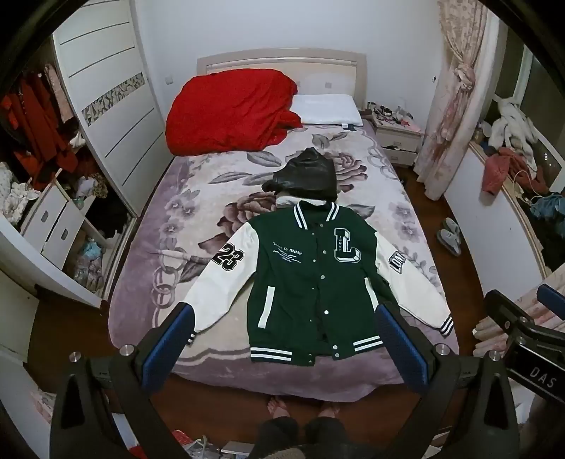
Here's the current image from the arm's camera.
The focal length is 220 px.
For this photo, is the black hooded garment at pixel (305, 173) or the red quilt at pixel (229, 109) closer to the camera? Reply in plain English.
Answer:
That would be the black hooded garment.
Depth of the white pillow at pixel (326, 109) from the viewer (centimeters)? Reply in plain English.
Answer:
The depth is 134.6 cm.
Which is farther away in this picture, the bed at pixel (148, 226) or the spot at (343, 249)? Reply in plain English.
Answer:
The bed at pixel (148, 226) is deeper.
Tell me the distance from the viewpoint to the spot at (266, 222). [centimeters] Reply in plain English.
Answer:
83.1 cm.
How far into the scene is the spot at (442, 242), counting from the camera (centimeters)? Reply in plain English.
Answer:
Depth: 123.1 cm.
What's the distance to the spot at (124, 329) from the camera position (centimeters)? Reply in plain English.
Answer:
Roughly 62.3 cm.
What distance is there between the white pillow at pixel (326, 109) and the spot at (266, 222) (centimeters)? Reply in plain English.
Answer:
Roughly 108.2 cm in a straight line.
